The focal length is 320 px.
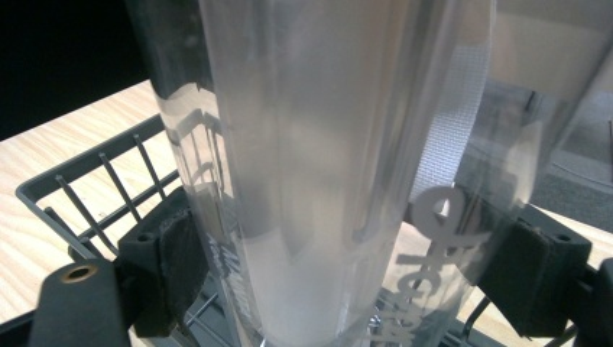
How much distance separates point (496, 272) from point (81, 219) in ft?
0.954

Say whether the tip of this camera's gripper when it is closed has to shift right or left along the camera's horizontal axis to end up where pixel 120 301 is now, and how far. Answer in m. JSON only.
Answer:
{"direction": "left", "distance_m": 0.041}

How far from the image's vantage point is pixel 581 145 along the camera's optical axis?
4.466ft

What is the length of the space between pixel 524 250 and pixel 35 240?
309 mm

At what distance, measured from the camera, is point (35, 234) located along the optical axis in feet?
0.797

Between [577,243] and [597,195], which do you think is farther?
[597,195]

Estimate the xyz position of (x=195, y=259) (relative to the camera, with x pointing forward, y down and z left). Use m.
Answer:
(0.080, 0.022, 0.028)

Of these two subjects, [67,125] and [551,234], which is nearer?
[551,234]

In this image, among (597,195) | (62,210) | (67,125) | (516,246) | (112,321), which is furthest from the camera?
(597,195)

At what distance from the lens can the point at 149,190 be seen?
0.189 metres

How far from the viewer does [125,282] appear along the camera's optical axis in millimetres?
64

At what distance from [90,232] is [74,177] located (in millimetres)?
36

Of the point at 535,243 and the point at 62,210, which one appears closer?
the point at 535,243

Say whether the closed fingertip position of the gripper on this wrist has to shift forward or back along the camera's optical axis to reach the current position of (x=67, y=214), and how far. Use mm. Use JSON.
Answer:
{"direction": "forward", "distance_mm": 145}

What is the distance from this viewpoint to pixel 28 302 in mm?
203

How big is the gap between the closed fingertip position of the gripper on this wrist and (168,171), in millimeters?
234

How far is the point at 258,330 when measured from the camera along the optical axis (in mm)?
80

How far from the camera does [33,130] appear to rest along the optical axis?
1.134 ft

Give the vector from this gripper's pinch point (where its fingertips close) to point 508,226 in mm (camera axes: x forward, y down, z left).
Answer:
(-39, 6, -39)

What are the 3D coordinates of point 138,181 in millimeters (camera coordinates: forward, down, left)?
(289, 8, 155)

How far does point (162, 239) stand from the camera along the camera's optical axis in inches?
2.59

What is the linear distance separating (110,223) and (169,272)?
0.133 metres

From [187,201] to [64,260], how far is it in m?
0.213

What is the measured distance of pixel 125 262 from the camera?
0.064m

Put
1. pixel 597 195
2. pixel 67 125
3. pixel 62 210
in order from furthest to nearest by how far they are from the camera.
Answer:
pixel 597 195 > pixel 67 125 > pixel 62 210

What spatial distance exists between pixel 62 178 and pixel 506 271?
17.7 cm

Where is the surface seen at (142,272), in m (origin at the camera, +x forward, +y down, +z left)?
(0.065, 0.021, 0.034)
